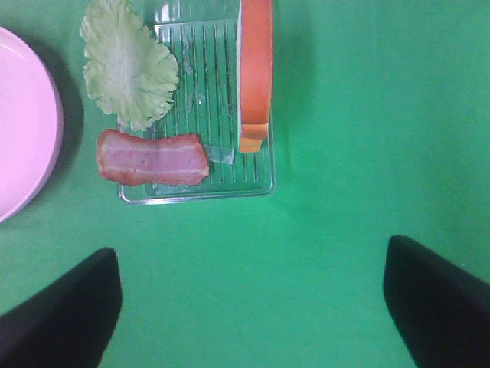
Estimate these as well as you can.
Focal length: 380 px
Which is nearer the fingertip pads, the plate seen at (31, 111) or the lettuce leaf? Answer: The lettuce leaf.
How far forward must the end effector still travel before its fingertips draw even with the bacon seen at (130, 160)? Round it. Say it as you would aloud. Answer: Nine inches.
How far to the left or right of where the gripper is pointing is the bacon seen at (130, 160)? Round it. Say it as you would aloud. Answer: Four inches left.
